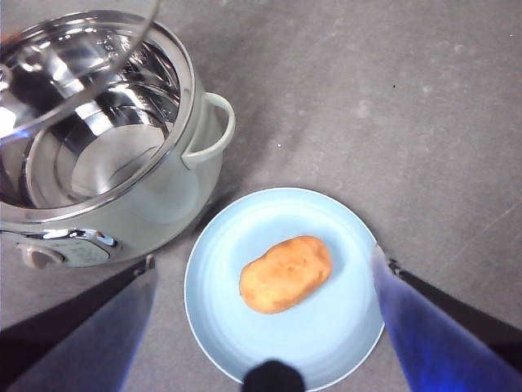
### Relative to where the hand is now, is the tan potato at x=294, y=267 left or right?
right

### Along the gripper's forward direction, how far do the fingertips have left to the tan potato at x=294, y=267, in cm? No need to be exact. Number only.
17

